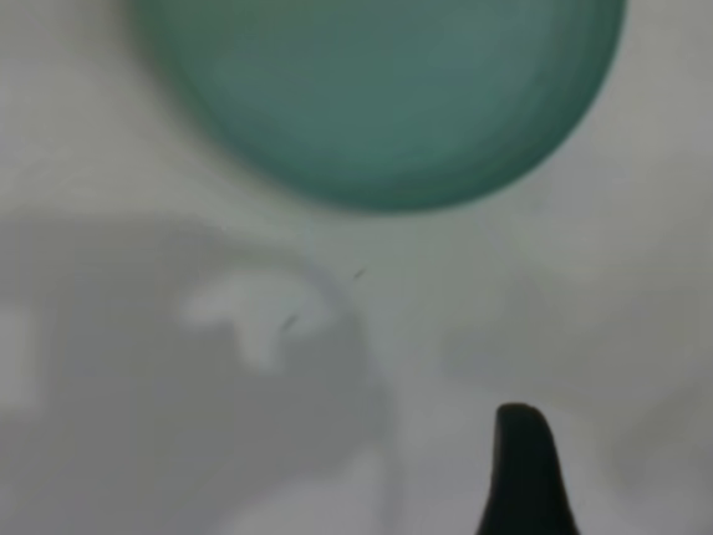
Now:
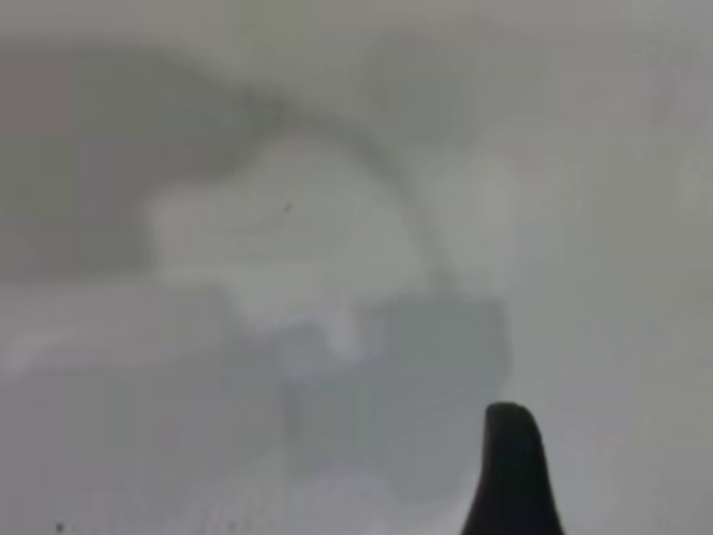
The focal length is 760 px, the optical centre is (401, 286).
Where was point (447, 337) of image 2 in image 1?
[296, 99]
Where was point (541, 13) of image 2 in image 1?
out of view
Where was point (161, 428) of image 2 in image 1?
[112, 129]
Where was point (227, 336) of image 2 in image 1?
[150, 79]
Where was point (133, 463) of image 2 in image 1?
[96, 147]
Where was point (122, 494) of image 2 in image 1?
[90, 164]
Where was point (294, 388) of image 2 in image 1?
[194, 117]
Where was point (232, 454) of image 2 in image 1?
[156, 152]
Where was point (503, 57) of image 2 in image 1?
out of view
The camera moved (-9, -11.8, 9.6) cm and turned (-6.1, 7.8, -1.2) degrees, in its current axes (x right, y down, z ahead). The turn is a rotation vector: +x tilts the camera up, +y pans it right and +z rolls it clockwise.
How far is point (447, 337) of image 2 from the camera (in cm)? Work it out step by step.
Same point in image 1: (296, 99)
Lens distortion: small
With the camera's turn undone = (296, 99) rotated by (6.1, -7.8, 1.2) degrees = (187, 0)
Disparity in y = 0 - 337 = -337 px
Pixels from centre = 0 - 286 = -286 px
Depth = (focal length * move down - pixels from centre * move ahead) / disparity = (760 * (-11.8) - (-286) * 9.6) / (-337) = (-8968 - (-2745.6)) / (-337) = -6222.4 / (-337) = 18.5 cm
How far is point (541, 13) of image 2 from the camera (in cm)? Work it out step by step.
Same point in image 1: out of view, so can't triangulate
Depth by eye ~ 18.4 cm
